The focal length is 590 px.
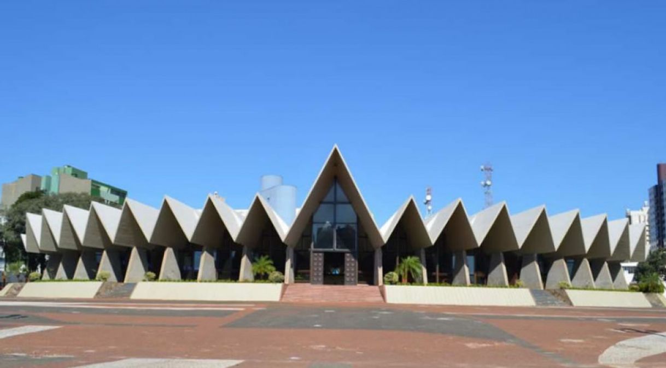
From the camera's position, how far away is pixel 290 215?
69.3 m

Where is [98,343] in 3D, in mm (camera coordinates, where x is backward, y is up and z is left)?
(-13523, -3630, 5357)

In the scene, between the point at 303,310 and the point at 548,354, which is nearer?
the point at 548,354

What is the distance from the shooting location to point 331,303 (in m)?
33.5

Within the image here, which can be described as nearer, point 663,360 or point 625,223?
point 663,360

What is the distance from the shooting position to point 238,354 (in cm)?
1198

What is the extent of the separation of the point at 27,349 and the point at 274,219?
2901 centimetres

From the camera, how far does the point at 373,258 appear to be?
44438mm

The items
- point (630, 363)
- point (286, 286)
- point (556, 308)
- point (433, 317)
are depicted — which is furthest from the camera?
point (286, 286)

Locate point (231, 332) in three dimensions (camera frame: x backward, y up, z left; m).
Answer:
(-16.22, -4.05, 2.77)

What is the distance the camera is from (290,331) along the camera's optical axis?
54.0 ft

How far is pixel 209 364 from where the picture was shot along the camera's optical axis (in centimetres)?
1045

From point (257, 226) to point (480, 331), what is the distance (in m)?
28.5

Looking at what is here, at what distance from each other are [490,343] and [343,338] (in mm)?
3614

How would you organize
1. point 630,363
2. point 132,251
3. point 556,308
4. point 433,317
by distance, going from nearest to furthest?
point 630,363
point 433,317
point 556,308
point 132,251

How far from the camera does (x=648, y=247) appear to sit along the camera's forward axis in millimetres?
56406

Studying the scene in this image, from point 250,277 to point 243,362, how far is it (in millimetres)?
33446

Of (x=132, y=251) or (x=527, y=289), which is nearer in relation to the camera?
(x=527, y=289)

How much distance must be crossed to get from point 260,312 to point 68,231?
29960 millimetres

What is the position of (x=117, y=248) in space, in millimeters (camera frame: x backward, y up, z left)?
(-47438, -5163, 17217)

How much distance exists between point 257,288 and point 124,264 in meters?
21.0

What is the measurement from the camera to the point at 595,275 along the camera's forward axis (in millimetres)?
50469

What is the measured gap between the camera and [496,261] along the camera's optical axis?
43.9m
